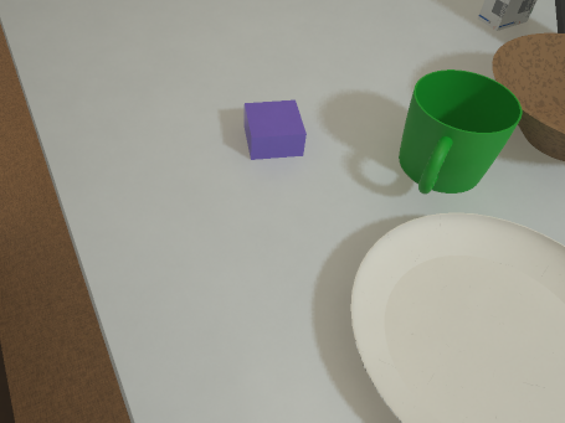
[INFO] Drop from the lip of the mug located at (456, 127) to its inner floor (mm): 67
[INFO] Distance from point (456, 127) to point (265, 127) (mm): 174
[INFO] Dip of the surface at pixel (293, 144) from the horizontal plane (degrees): 90
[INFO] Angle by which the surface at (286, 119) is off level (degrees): 0
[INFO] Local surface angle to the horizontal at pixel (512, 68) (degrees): 51
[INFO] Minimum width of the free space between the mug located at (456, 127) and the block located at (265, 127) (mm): 82
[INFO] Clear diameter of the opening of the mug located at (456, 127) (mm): 78
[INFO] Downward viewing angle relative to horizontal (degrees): 50
